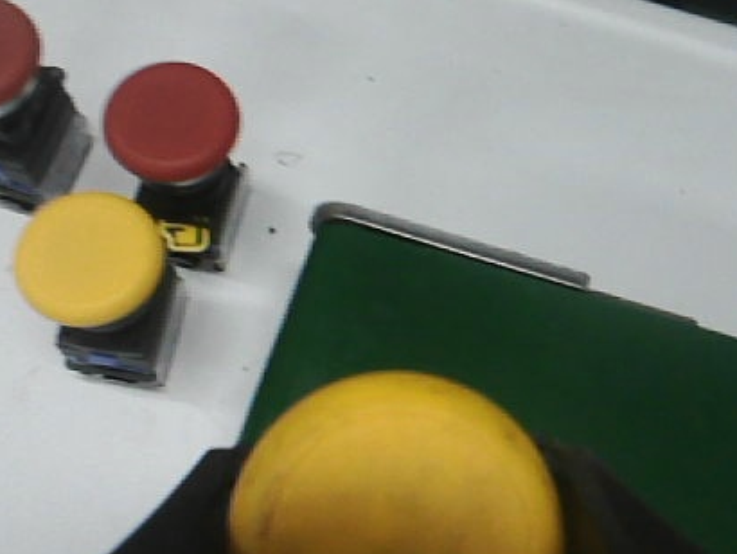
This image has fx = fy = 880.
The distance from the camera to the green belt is 23.9 centimetres.
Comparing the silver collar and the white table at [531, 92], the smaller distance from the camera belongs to the silver collar.
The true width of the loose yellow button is 3.7 centimetres.
